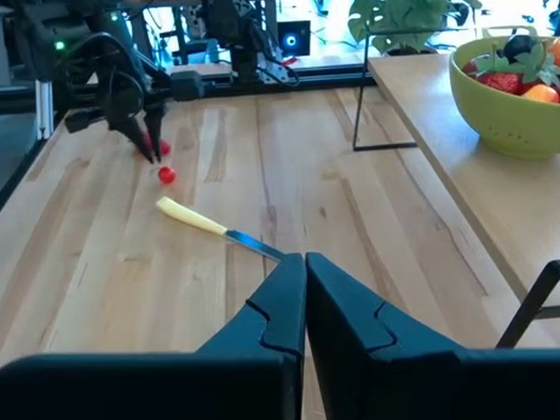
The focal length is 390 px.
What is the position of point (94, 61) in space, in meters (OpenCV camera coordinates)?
(-0.224, -0.180, 0.467)

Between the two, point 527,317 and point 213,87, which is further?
point 213,87

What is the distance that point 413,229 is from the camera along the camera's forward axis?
489mm

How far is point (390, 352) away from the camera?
59 millimetres

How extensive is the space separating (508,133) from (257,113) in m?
0.49

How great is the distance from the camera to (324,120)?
700 millimetres

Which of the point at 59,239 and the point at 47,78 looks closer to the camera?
the point at 47,78

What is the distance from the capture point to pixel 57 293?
0.43 m

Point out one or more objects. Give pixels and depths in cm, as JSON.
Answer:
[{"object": "green bowl", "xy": [518, 125], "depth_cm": 29.4}]

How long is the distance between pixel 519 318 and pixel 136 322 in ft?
1.11

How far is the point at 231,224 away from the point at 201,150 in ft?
0.62

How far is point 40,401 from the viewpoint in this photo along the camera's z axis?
0.111 feet

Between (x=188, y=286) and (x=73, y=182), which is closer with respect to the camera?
(x=188, y=286)

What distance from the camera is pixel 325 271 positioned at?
92 mm

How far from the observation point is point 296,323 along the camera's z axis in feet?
0.22

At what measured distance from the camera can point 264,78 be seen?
781mm

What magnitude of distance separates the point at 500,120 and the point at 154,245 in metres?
0.39

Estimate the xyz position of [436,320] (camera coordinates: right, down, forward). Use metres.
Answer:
(0.155, 0.110, 0.393)
